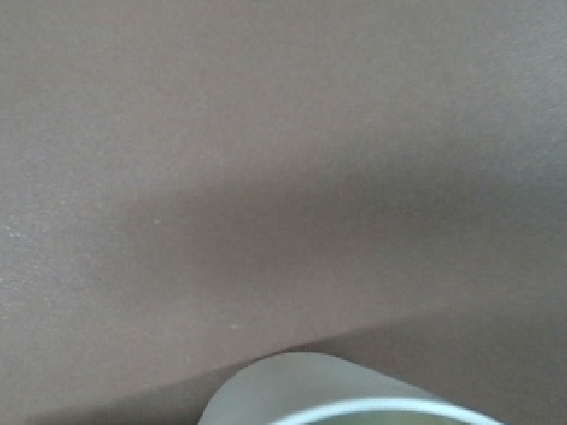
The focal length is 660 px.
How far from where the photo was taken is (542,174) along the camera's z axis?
192 mm

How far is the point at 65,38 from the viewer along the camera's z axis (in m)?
0.181

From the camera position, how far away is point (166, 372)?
181 millimetres

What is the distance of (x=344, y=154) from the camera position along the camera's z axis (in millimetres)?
187

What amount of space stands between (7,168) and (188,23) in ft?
0.212

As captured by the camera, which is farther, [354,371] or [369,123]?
[369,123]

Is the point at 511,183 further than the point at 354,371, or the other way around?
the point at 511,183

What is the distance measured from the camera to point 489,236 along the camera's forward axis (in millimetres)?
190

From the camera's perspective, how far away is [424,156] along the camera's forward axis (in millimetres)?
189

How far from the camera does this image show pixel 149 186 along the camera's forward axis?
0.597 feet

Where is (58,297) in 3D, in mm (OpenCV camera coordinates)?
(-63, 24, 179)

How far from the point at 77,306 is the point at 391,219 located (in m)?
0.090

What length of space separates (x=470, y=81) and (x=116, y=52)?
9.7 cm

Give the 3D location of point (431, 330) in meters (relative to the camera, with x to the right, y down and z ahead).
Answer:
(0.040, 0.033, 0.188)

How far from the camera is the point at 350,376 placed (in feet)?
0.491

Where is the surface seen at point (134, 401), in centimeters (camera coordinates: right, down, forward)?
(-4.2, 5.3, 18.0)

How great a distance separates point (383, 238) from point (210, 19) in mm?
77

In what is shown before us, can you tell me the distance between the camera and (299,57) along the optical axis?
0.613 feet

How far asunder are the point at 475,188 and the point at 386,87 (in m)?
0.037

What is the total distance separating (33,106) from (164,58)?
0.128 feet

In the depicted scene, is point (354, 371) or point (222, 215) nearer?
point (354, 371)
